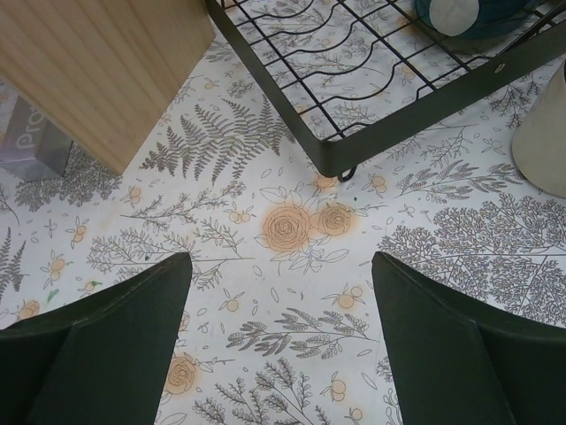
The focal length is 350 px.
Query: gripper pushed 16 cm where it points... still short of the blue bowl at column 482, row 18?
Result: yes
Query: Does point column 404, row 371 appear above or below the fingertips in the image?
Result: below
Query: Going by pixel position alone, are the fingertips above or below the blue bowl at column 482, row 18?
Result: below
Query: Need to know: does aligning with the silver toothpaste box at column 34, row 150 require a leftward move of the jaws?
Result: yes
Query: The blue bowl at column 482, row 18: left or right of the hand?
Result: right
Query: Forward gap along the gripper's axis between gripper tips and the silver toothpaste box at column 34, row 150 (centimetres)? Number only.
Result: 17.4
